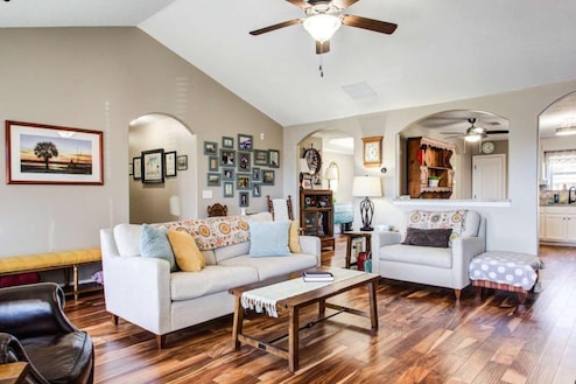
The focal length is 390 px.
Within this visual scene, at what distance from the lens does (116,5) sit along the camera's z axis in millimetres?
4229

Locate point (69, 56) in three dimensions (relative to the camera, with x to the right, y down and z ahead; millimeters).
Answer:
(-2538, -1569, 4666)

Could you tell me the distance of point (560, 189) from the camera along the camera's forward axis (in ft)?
27.1

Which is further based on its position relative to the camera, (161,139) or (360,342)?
(161,139)

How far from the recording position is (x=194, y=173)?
237 inches

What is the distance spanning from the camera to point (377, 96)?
5.54m

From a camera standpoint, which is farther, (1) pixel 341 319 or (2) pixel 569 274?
(2) pixel 569 274

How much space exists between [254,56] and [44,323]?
4.17 m

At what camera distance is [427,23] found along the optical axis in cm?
399

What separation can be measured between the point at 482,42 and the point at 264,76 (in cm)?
291

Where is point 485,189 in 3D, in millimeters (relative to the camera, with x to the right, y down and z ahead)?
(4659, -53, 9128)

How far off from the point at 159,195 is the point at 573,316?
235 inches

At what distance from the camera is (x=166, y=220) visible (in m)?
6.63

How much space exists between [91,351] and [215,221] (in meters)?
2.09

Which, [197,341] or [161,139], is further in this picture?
[161,139]

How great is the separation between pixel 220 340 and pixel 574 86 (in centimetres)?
453

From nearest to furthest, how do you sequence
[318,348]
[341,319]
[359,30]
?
[318,348] → [341,319] → [359,30]

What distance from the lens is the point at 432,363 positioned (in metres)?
2.54

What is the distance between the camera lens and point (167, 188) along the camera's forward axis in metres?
6.65

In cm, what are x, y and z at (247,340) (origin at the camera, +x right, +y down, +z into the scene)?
(-28, 105, 275)

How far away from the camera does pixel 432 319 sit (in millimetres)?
3421

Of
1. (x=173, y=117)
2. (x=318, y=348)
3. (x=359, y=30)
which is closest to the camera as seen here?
(x=318, y=348)

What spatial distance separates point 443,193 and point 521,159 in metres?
3.45
